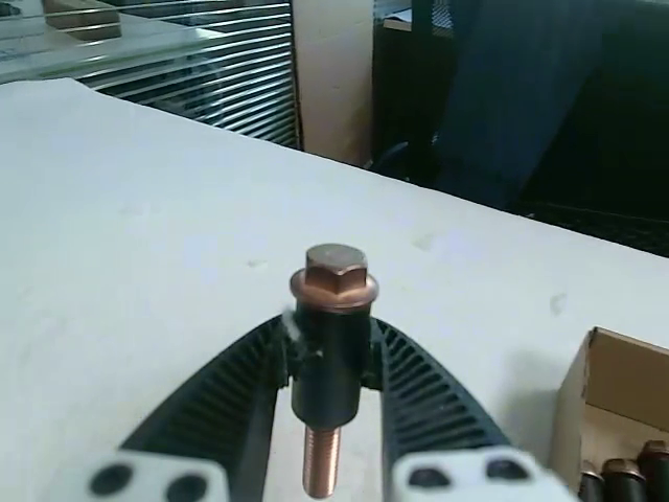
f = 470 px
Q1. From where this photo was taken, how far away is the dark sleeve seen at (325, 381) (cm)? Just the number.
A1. 12.3

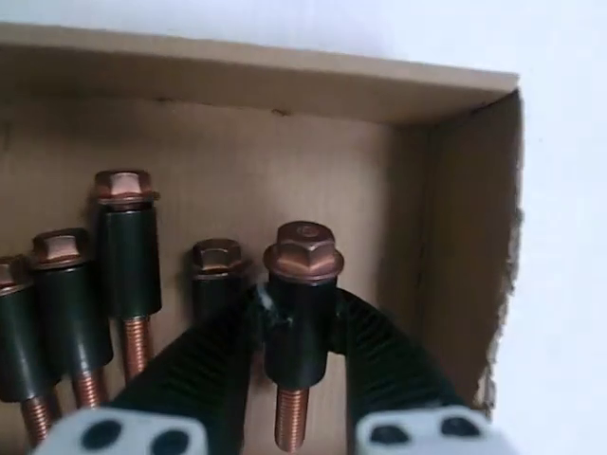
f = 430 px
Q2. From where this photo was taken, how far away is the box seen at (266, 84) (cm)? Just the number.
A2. 11.9

